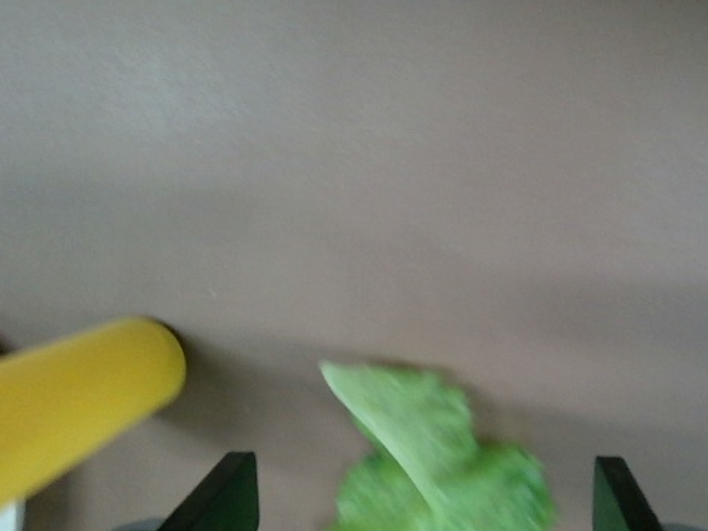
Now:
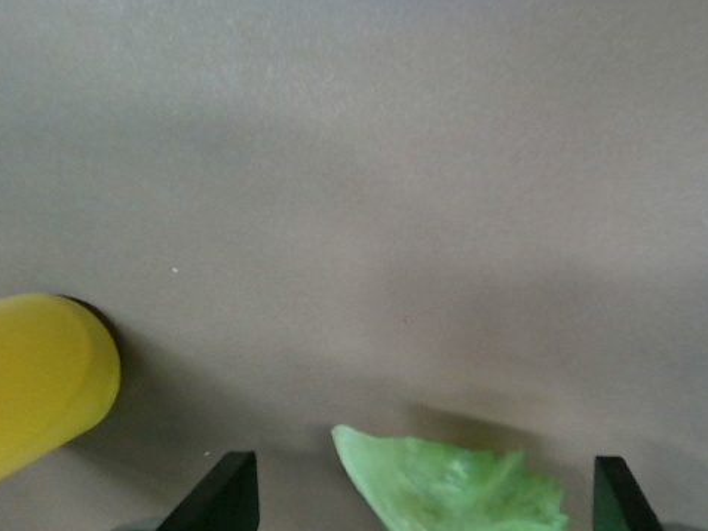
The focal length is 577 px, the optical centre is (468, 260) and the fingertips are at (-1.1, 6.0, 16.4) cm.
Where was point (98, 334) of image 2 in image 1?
[170, 338]
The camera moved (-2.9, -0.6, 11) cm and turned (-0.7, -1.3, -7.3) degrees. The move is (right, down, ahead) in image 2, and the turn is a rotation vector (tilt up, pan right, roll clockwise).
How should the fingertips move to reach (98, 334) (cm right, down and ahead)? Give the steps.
Match in image 1: (170, 338)
Lens distortion: small
With the camera's turn undone = (170, 338) rotated by (0.7, 1.3, 7.3) degrees = (180, 293)
Disparity in x = 180 - 98 = 82 px
Pixels from centre = 180 - 468 = -288 px
Depth = (focal length * move right - pixels from centre * move ahead) / disparity = (577 * (-2.9) - (-288) * 11) / 82 = (-1673.3 - (-3168)) / 82 = 1494.7 / 82 = 18.2 cm
Right of the camera: about -11.8 cm
Down from the camera: about 2.4 cm
Offset = (right, down, depth) - fingertips = (-11.8, 2.4, 18.2) - (-1.1, 6.0, 16.4) = (-10.7, -3.6, 1.8) cm
Between the fingers? no
